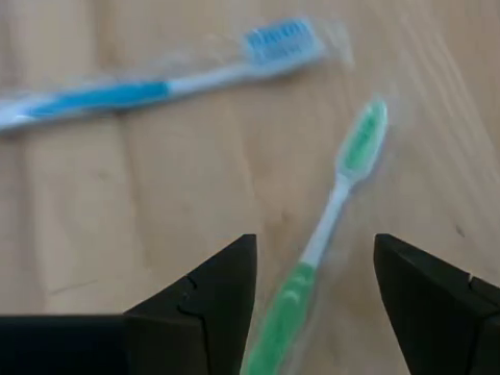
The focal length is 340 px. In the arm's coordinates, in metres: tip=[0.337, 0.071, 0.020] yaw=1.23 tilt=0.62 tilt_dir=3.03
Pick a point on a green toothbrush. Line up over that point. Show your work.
Green toothbrush: pixel (328, 224)
Going straight down, the gripper lands at: (319, 250)
Gap right in the picture ≈ 0.004 m
Gap up in the picture ≈ 0.010 m
Picture right, in the arm's axes = (cos(yaw), sin(yaw)) = (cos(1.23), sin(1.23)) = (0.334, 0.942)
Picture up, in the arm's axes = (-sin(yaw), cos(yaw)) = (-0.942, 0.334)
Move = gap right × picture right + gap up × picture up = 0.004 × (0.334, 0.942) + 0.010 × (-0.942, 0.334) = (-0.008, 0.007) m
Goal = tip + move = (0.337, 0.071) + (-0.008, 0.007) = (0.329, 0.078) m
Length of the move = √((-0.008)² + 0.007²) = 0.011 m
Lined up already (within 0.02 m)? 0.011 < 0.02, so yes
